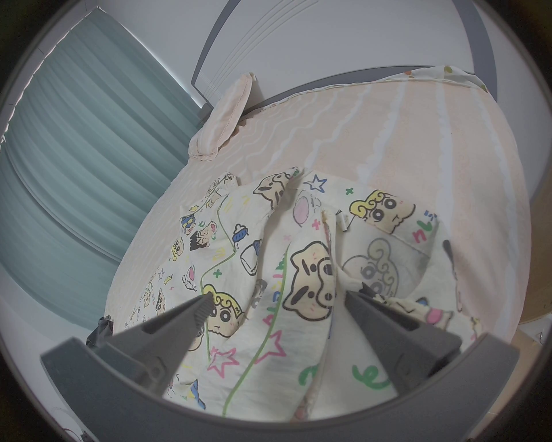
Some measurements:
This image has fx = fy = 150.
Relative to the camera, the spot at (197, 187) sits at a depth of 40.0 cm.
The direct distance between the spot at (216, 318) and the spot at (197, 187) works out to 38.6 cm.
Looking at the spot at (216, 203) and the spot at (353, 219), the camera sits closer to the spot at (353, 219).
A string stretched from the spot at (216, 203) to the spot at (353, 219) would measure 17.0 cm.
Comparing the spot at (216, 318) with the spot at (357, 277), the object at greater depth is the spot at (216, 318).
